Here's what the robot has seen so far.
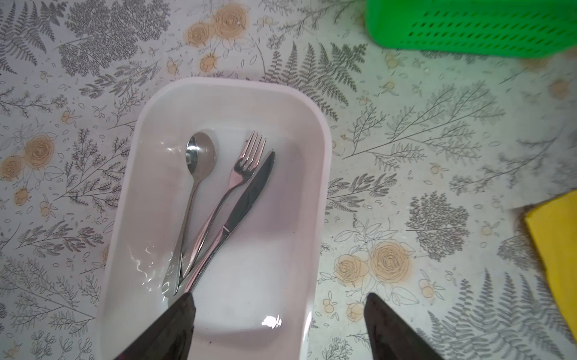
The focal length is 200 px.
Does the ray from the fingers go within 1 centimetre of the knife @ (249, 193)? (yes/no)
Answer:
No.
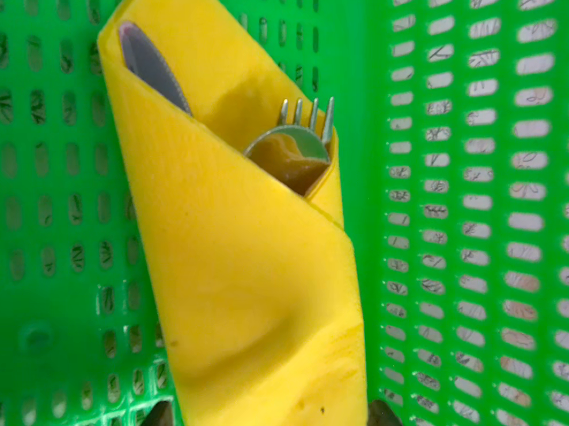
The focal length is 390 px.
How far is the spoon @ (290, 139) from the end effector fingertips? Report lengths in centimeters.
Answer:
The spoon @ (290, 139) lies roughly 6.8 centimetres from the fingertips.
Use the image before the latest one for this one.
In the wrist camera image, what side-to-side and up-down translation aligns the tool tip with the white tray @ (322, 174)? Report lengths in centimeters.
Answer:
For a straight-on approach to the white tray @ (322, 174), shift the end effector 3.3 centimetres to the right and 2.8 centimetres up.
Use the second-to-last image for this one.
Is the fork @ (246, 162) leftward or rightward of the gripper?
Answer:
Measured against the claw, the fork @ (246, 162) lies left.
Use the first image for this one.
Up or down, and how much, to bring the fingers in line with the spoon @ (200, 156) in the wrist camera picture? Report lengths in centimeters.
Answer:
Seen from the wrist camera, the spoon @ (200, 156) sits off the gripper axis vertically, at 1.8 centimetres up.
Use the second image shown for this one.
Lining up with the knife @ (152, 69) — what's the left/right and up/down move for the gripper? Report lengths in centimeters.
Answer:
The horizontal and vertical correction to target the knife @ (152, 69) is 2.8 centimetres to the left and 7.2 centimetres up.
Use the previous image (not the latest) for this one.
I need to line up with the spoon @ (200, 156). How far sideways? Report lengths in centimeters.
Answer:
The lateral move that lines the hand up with the spoon @ (200, 156) is 8.5 centimetres to the left.
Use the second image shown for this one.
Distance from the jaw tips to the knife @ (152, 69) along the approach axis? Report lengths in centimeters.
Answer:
For the fingertips to be even with the knife @ (152, 69), the arm must advance 3.6 centimetres.
